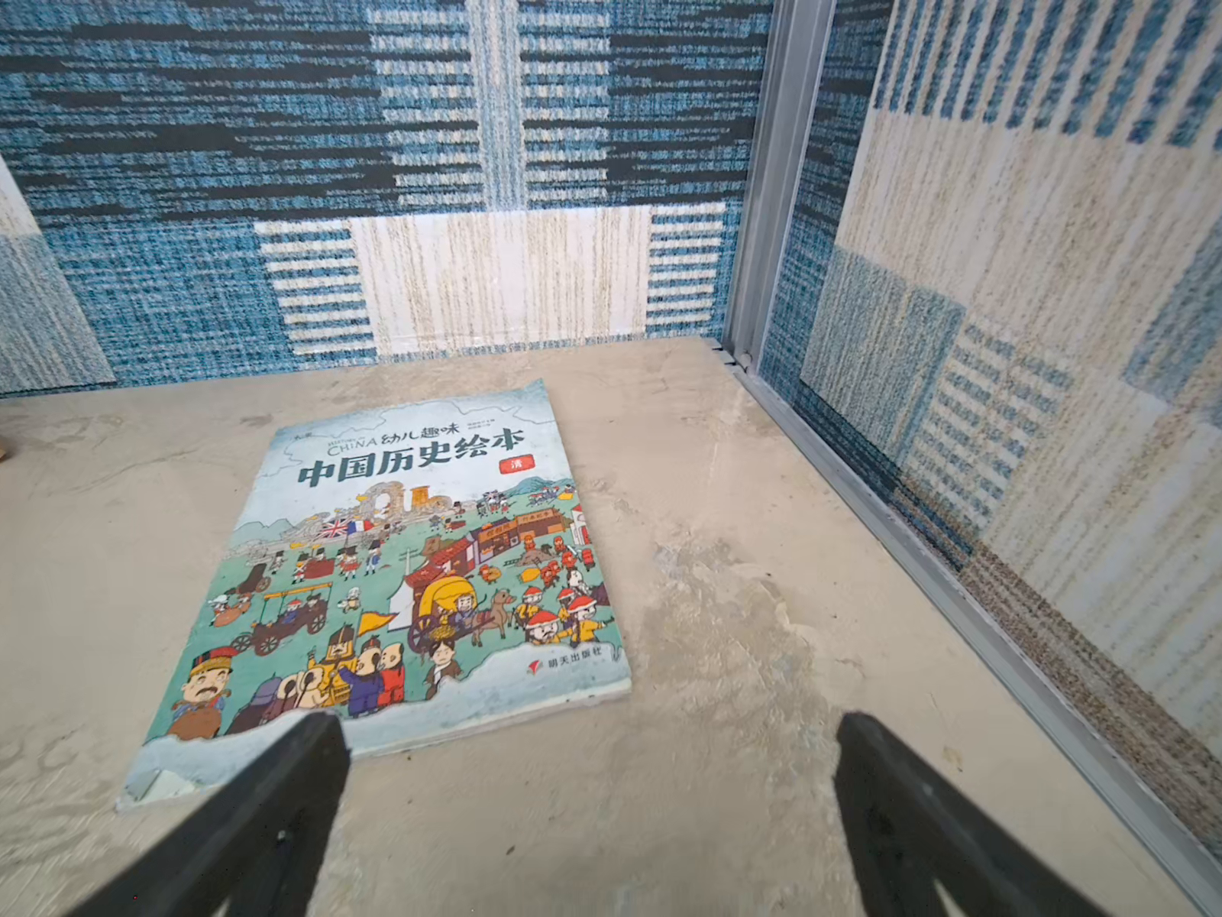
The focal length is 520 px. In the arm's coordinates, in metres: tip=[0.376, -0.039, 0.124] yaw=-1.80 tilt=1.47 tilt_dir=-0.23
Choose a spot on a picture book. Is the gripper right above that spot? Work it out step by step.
Picture book: pixel (405, 571)
Where the gripper would land: below the picture
Offset right in the picture ≈ -0.096 m
Offset up in the picture ≈ 0.140 m
Picture right, in the arm's axes = (cos(yaw), sin(yaw)) = (cos(-1.80), sin(-1.80)) = (-0.227, -0.974)
Picture up, in the arm's axes = (-sin(yaw), cos(yaw)) = (0.974, -0.227)
Move = offset right · picture right + offset up · picture up = -0.096 · (-0.227, -0.974) + 0.140 · (0.974, -0.227) = (0.158, 0.062) m
Target = tip + move = (0.376, -0.039) + (0.158, 0.062) = (0.534, 0.023) m
Length of the move = √(0.158² + 0.062²) = 0.170 m
Lined up (within 0.02 m)? 0.170 ≥ 0.02, so no
